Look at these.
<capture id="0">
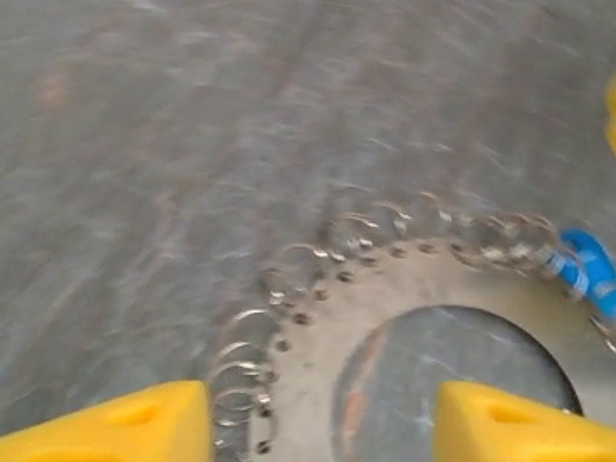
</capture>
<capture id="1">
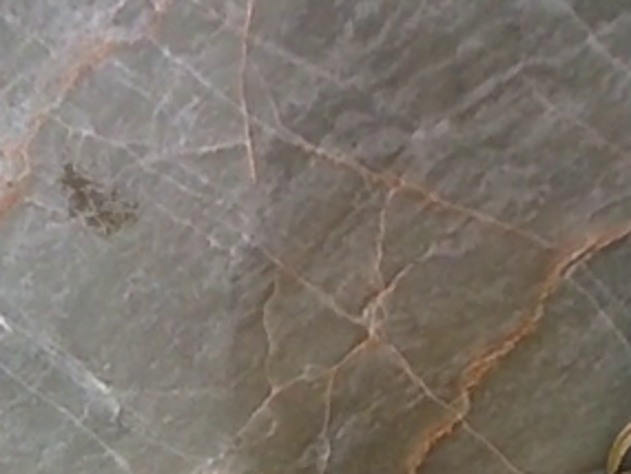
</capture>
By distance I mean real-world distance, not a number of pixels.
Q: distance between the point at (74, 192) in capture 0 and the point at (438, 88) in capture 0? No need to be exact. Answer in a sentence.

The distance from the point at (74, 192) in capture 0 to the point at (438, 88) in capture 0 is 162 millimeters.

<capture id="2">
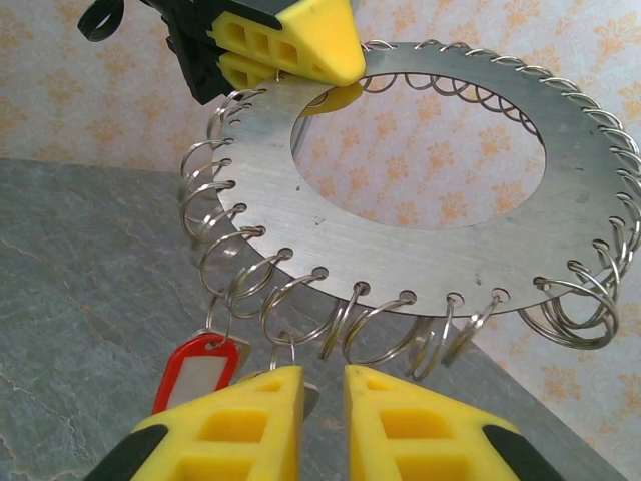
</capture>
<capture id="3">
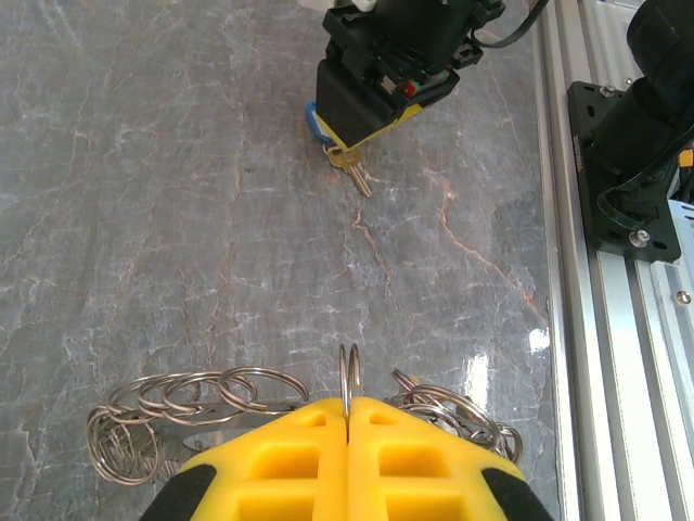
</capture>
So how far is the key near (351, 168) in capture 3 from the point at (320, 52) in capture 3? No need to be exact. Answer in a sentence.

The straight-line distance between the key near (351, 168) in capture 3 and the point at (320, 52) in capture 3 is 150 millimeters.

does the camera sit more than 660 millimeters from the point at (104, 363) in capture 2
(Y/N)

N

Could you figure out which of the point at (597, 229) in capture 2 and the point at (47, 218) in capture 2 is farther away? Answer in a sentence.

Between the point at (597, 229) in capture 2 and the point at (47, 218) in capture 2, the object deeper in the scene is the point at (47, 218) in capture 2.

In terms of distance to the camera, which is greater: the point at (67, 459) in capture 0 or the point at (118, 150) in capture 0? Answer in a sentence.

Checking the point at (67, 459) in capture 0 against the point at (118, 150) in capture 0, the farther from the camera turns out to be the point at (118, 150) in capture 0.

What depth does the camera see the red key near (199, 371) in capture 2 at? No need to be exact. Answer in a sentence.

From where the picture was taken, the red key near (199, 371) in capture 2 is about 122 millimeters away.

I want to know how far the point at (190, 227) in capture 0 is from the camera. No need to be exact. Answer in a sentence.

The point at (190, 227) in capture 0 appears at a camera distance of 255 millimeters.

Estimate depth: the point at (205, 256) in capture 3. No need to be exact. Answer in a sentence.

From the look of it, the point at (205, 256) in capture 3 is 279 millimeters from the camera.

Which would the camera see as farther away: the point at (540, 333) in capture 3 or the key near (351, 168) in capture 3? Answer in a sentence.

Of the two, the point at (540, 333) in capture 3 and the key near (351, 168) in capture 3, the farther is the key near (351, 168) in capture 3.

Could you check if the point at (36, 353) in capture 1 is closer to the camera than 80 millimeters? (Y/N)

N

